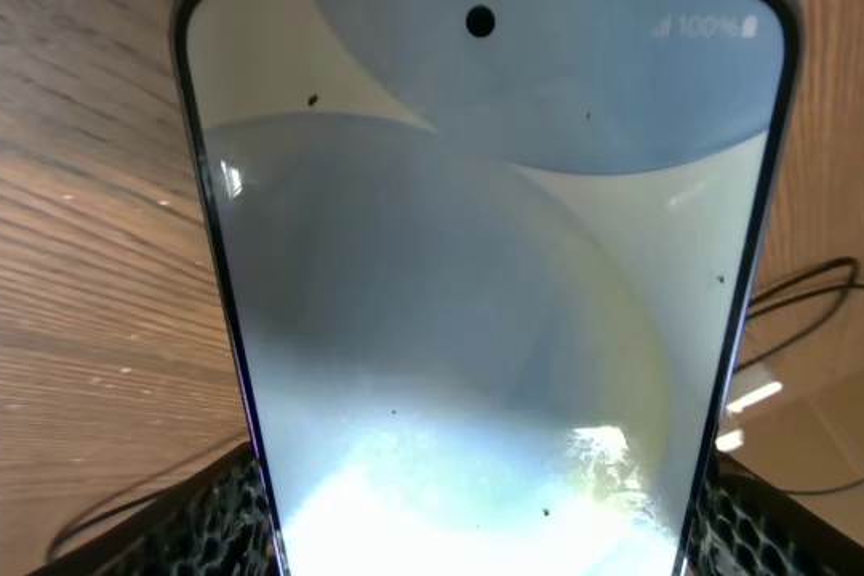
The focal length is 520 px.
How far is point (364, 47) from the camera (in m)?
0.061
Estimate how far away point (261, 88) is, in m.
0.063
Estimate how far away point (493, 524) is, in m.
0.089
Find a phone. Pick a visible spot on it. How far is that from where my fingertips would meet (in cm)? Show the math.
Where the fingertips would meet: at (485, 473), depth ≈ 9.5 cm
Phone: at (487, 167), depth ≈ 6.7 cm
Ahead = object depth − fingertip depth = 6.7 − 9.5 = -2.8 cm
Right of the fingertips ≈ 0.0 cm
Down from the fingertips ≈ -4.9 cm
Distance = √(ahead² + right² + down²) = √((-2.8)² + 0.0² + (-4.9)²) = 5.6 cm
